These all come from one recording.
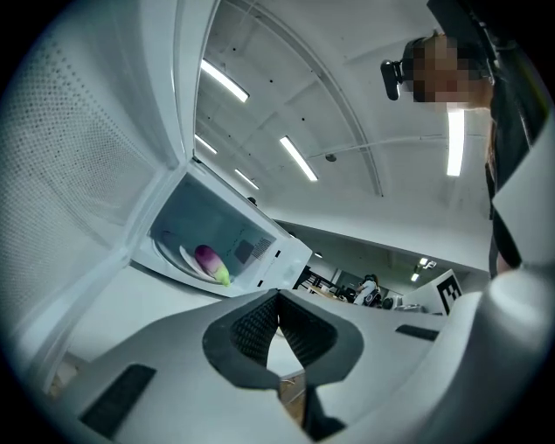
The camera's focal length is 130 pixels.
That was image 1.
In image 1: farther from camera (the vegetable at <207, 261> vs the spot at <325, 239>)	the spot at <325, 239>
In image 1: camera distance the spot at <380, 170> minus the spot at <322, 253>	-262 cm
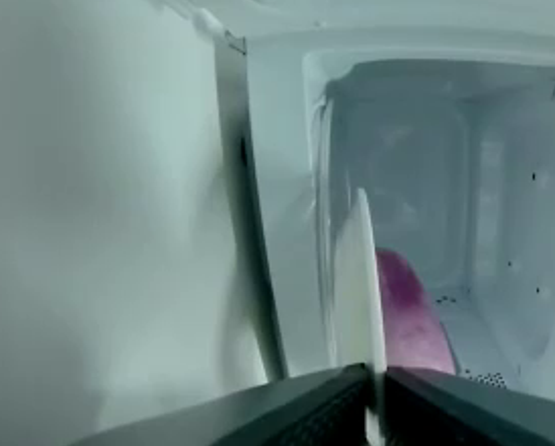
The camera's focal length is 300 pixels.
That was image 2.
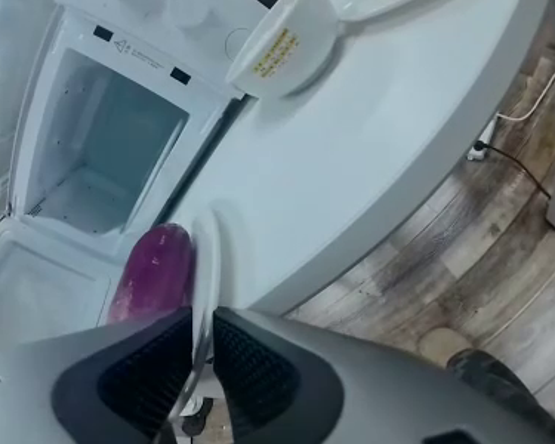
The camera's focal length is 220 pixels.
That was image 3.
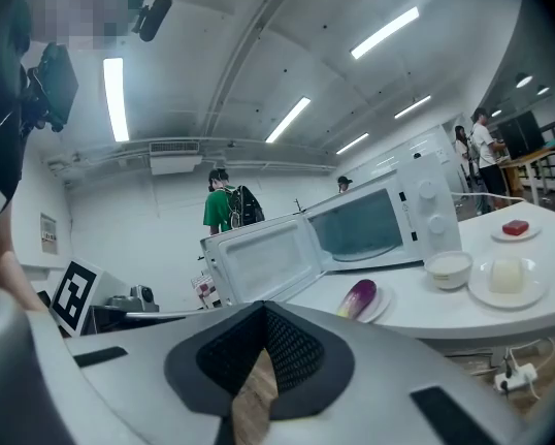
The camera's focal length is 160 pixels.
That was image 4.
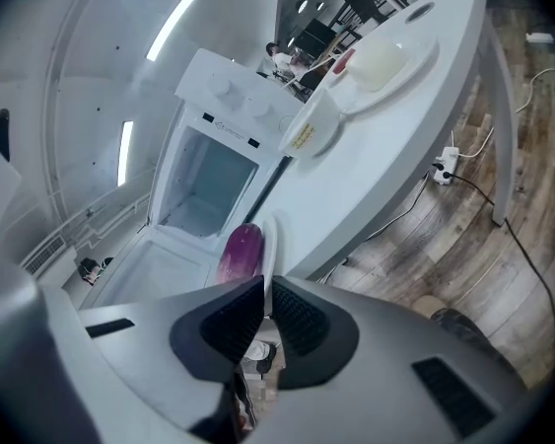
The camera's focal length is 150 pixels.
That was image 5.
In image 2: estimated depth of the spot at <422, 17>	10 cm
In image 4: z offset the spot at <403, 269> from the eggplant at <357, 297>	10 cm
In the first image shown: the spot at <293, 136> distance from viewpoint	323 cm
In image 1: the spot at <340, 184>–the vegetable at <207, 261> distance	422 cm
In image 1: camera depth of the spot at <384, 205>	276 cm
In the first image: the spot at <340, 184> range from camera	373 cm
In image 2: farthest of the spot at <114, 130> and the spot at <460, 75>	the spot at <460, 75>
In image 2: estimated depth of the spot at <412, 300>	14 cm
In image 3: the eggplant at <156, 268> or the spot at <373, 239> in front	the spot at <373, 239>
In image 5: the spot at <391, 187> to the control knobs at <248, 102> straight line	23 cm
